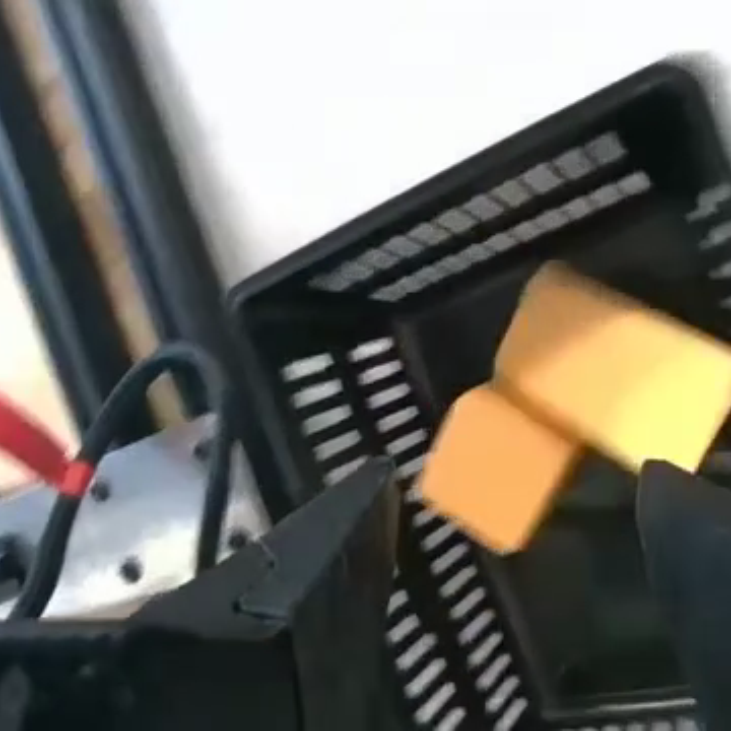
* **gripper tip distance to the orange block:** 0.037 metres.
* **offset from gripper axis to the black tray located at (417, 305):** 0.023 metres to the left; 0.010 metres up.
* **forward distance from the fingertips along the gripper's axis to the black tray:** 0.083 metres.
